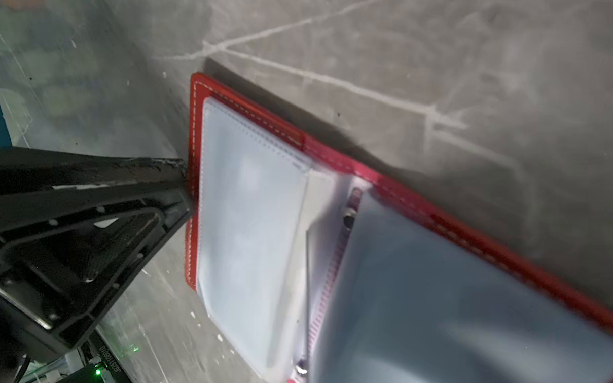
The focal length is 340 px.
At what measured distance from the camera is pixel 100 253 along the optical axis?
0.13 metres

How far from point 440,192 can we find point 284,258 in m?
0.05

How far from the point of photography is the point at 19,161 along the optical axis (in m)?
0.13

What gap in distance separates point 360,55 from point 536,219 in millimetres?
55

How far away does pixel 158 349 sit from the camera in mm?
265

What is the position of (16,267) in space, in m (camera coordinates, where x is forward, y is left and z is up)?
(0.117, 0.105, -0.026)

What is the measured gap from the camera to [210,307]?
159 mm

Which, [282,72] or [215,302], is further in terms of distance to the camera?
[215,302]

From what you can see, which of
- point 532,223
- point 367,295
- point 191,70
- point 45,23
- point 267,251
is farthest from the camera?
point 45,23

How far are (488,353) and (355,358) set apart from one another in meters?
0.04

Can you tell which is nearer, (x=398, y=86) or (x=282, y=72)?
(x=398, y=86)

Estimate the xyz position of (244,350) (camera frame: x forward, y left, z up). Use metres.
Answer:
(0.146, 0.028, -0.066)

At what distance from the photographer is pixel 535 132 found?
72mm

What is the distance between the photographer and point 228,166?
0.410 feet

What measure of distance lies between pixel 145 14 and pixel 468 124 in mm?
141

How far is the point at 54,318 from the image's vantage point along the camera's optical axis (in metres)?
0.12

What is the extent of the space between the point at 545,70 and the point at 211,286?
0.449 ft

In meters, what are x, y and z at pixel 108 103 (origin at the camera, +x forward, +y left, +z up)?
(0.200, 0.116, 0.047)

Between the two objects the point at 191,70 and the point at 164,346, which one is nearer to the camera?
the point at 191,70

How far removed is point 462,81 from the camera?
7.8 centimetres

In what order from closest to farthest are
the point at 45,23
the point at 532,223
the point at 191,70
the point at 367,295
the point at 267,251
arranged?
the point at 532,223
the point at 367,295
the point at 267,251
the point at 191,70
the point at 45,23

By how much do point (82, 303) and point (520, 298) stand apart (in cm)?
14.6

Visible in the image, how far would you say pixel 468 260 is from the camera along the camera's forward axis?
0.08 m
